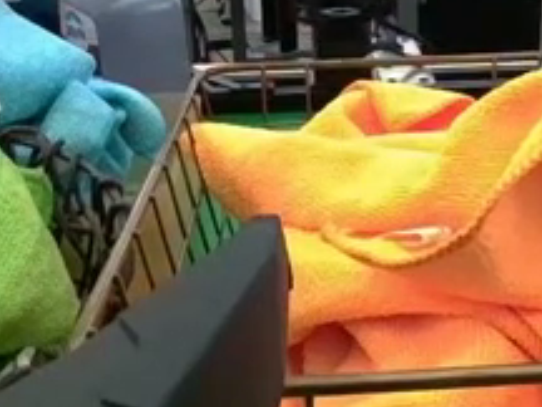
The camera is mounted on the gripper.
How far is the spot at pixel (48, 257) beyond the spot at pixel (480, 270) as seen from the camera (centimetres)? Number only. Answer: 4
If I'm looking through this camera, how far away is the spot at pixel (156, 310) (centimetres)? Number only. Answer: 8
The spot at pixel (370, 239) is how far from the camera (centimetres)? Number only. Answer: 30
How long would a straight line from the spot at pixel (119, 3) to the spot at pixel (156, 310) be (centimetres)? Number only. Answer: 58
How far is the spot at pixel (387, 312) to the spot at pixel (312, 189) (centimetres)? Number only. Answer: 7
